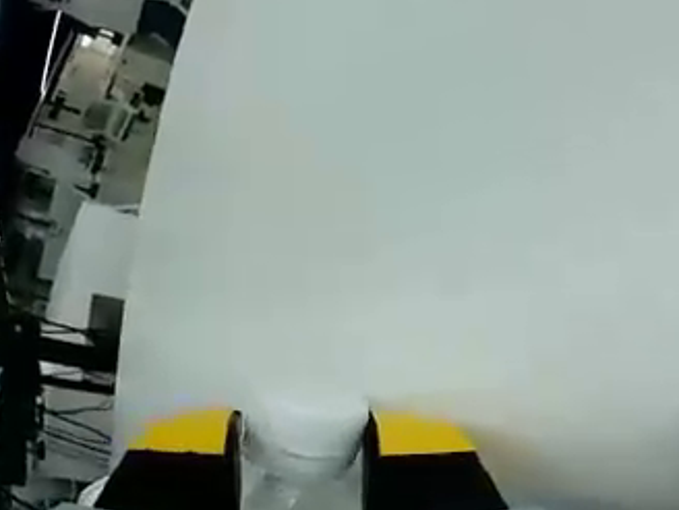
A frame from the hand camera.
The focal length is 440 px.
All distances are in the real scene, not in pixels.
**dist pixel (400, 338) to pixel (648, 247)? Tell me briefly.**
About 8.1 cm apart.

**Now find how far pixel (456, 436) is from pixel (566, 253). Tell me briefly.**
Approximately 5.1 cm.

**Say how far pixel (450, 428) is from pixel (216, 67). Answer in a sentence.**
My estimate is 39.7 cm.

**Which lies at a shorter distance from the camera: pixel (400, 338) or pixel (216, 67)? Answer in a sentence.**
I'd say pixel (400, 338).

**What depth would a depth sensor at the camera report for pixel (648, 247)? Answer in a sentence.**
That's 8.2 cm.

**Work out how far pixel (456, 436) is from the camera's viewpoint. Tell me briefly.**
Roughly 9.6 cm.

**Range to pixel (522, 417)? Tell me briefly.**
9.8 cm or so.

